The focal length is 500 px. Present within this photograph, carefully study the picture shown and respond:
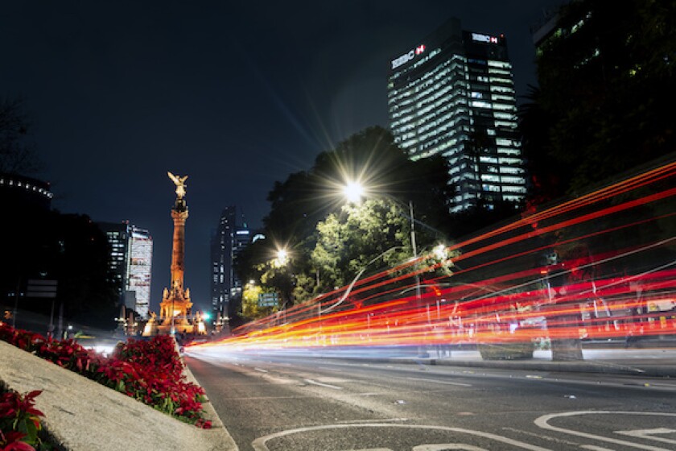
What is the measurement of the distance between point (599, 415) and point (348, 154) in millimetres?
27481

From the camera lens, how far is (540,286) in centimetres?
2473

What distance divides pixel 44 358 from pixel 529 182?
1743cm

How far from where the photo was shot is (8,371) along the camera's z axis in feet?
13.8

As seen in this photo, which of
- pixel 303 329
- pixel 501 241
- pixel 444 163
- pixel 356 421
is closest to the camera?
pixel 356 421

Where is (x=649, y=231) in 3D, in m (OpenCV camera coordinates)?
(8.28, 0.16, 13.27)

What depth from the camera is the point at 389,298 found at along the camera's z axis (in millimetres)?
33156

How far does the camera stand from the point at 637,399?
31.3ft

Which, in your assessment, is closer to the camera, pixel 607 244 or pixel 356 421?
pixel 356 421

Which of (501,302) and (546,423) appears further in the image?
(501,302)

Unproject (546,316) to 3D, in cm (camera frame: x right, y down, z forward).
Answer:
(1120, 492, 2681)

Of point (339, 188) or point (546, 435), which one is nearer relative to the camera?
point (546, 435)

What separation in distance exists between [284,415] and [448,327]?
33408 mm

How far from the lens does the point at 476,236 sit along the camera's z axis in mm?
32125

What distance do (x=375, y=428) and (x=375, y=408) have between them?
2.04m

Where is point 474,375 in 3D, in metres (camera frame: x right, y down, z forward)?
(4.52, 4.98, 16.52)

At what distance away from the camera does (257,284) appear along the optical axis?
47.7 m

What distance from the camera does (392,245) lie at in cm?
2914

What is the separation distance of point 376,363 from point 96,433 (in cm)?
2462

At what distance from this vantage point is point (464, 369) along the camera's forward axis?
20547 mm

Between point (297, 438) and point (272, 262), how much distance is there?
31975mm

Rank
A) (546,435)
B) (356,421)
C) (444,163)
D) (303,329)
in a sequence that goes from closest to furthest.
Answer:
(546,435), (356,421), (444,163), (303,329)

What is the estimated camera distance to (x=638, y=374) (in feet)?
47.8
